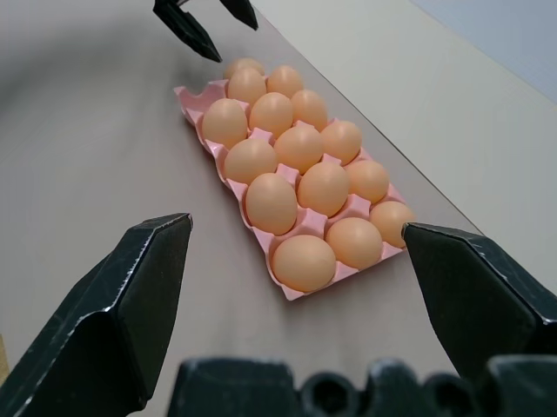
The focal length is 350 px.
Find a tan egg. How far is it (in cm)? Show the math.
Location: (324, 186)
Opposite edges: (315, 210), (334, 163)
Size in pixels = √((334 − 315)² + (210 − 163)²) = 51 px
True size ≈ 4.1 cm
Depth = focal length × true size ÷ size in pixels = 350 × 4.1 ÷ 51 = 28.1 cm
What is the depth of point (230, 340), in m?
0.220
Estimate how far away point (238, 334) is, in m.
0.223
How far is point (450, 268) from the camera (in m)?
0.078
